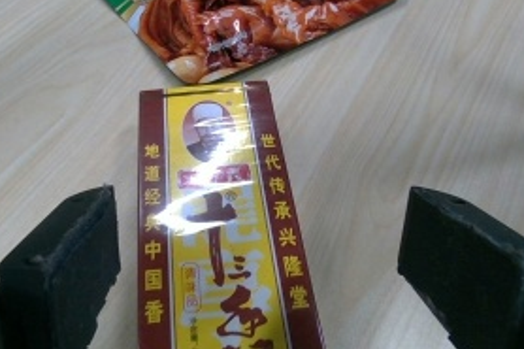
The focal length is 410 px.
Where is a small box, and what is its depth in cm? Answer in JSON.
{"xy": [229, 315], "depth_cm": 13.0}
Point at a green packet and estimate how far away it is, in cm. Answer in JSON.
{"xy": [219, 14], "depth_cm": 22.9}
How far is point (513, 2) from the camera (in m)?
0.252
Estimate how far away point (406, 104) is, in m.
0.209
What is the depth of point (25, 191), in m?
0.184
